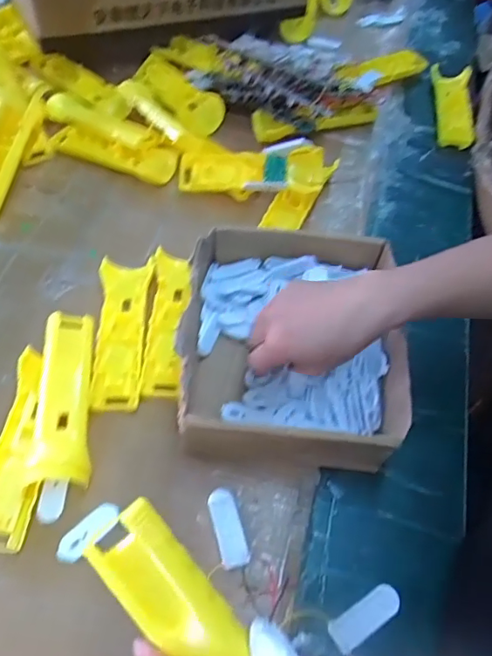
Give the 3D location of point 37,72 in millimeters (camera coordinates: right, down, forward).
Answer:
(-288, -353, 702)

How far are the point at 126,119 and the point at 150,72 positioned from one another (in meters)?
0.12

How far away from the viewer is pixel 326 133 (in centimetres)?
66.5

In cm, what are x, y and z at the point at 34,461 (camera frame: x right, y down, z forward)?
(-15.8, 9.9, 37.8)

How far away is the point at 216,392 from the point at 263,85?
1.317 ft

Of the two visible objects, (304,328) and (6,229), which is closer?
(304,328)

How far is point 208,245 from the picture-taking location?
49.0cm

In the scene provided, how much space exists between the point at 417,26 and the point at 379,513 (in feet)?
2.58

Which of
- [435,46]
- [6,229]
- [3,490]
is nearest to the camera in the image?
[3,490]

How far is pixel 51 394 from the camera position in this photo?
42.4 cm

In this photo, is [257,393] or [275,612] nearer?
[275,612]

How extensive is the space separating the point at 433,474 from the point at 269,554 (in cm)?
15.5

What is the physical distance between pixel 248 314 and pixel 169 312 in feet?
0.26

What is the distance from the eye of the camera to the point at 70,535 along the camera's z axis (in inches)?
15.33

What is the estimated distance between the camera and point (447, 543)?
1.316ft

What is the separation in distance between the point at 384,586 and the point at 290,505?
0.09 meters

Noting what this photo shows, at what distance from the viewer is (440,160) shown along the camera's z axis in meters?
0.66

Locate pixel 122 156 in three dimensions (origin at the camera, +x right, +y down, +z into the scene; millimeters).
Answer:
(-148, -206, 609)

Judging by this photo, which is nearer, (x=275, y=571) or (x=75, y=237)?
(x=275, y=571)

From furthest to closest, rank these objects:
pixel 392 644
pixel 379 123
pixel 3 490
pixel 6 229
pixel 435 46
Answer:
1. pixel 435 46
2. pixel 379 123
3. pixel 6 229
4. pixel 3 490
5. pixel 392 644

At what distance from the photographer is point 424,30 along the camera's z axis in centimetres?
81.8

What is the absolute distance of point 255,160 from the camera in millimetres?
567

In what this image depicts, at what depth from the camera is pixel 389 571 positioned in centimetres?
39.0
